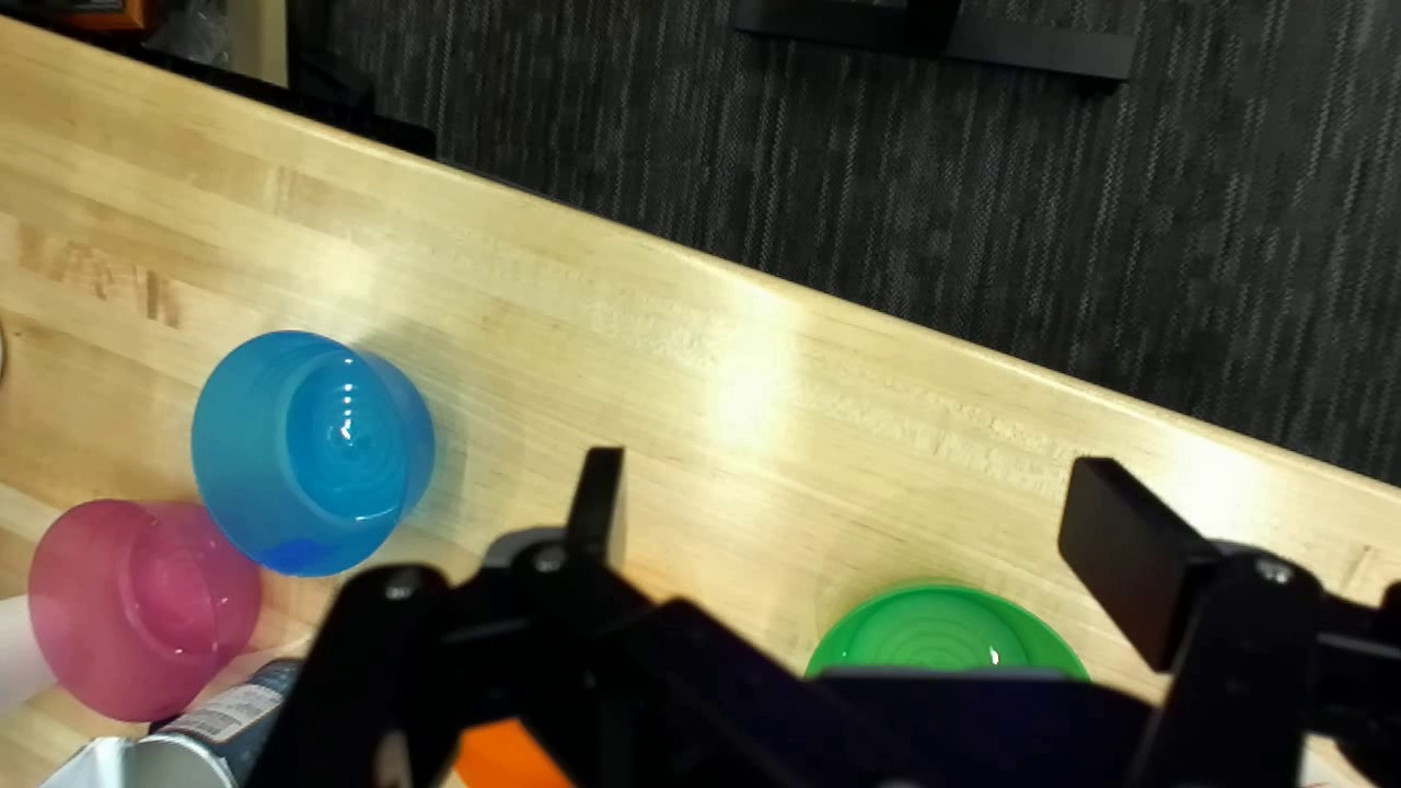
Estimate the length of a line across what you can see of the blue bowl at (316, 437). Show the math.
Real size ≈ 12.1 cm
Edge pixels: (227, 536), (382, 360)
Size in the image = sqrt((382 - 227)^2 + (536 - 360)^2) = 235 px
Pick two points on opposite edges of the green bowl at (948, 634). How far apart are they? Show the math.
Real size ≈ 9.7 cm
Edge pixels: (829, 629), (1056, 632)
Size in the image = sqrt((1056 - 829)^2 + (632 - 629)^2) = 227 px
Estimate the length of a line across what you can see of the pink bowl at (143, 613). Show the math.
Real size ≈ 12.5 cm
Edge pixels: (57, 517), (209, 681)
Size in the image = sqrt((209 - 57)^2 + (681 - 517)^2) = 224 px
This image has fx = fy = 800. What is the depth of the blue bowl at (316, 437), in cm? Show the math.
Depth = focal length * real size / size in the image = 800 * 12.1 / 235 = 41.2 cm
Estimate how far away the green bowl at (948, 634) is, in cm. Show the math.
Depth = focal length * real size / size in the image = 800 * 9.7 / 227 = 34.2 cm
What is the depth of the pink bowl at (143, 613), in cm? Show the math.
Depth = focal length * real size / size in the image = 800 * 12.5 / 224 = 44.6 cm
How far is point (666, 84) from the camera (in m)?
1.193
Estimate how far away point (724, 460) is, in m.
0.389
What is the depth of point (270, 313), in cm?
43.3
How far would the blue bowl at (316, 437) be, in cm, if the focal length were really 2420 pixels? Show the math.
Depth = focal length * real size / size in the image = 2420 * 12.1 / 235 = 124.6 cm
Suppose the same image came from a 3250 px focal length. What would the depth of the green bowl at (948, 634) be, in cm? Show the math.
Depth = focal length * real size / size in the image = 3250 * 9.7 / 227 = 138.9 cm
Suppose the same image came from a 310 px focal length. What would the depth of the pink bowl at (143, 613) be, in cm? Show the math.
Depth = focal length * real size / size in the image = 310 * 12.5 / 224 = 17.3 cm
